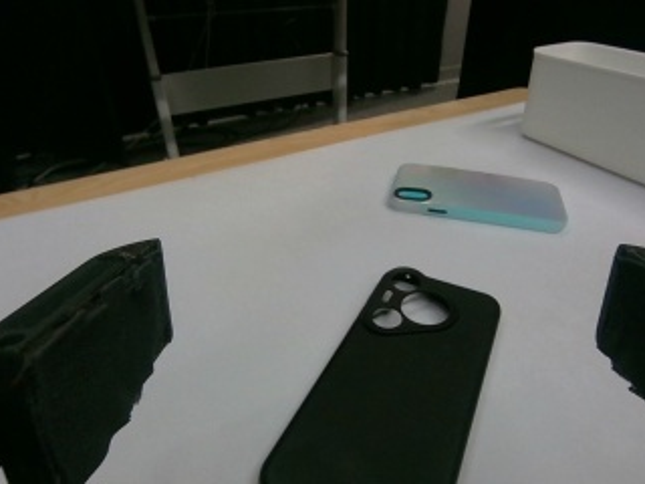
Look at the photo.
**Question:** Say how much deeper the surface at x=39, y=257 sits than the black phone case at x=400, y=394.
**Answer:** 4.4 inches

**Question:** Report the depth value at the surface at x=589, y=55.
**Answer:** 19.1 inches

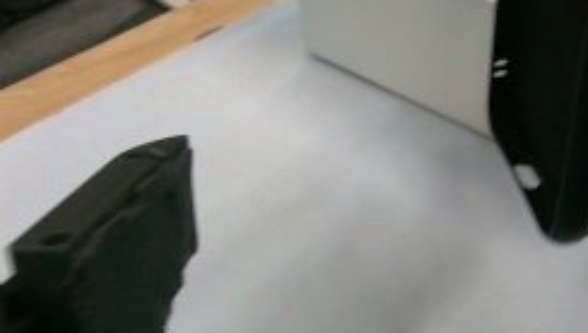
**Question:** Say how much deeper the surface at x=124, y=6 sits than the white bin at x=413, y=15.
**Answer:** 61.9 inches

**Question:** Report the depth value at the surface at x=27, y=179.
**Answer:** 13.5 inches

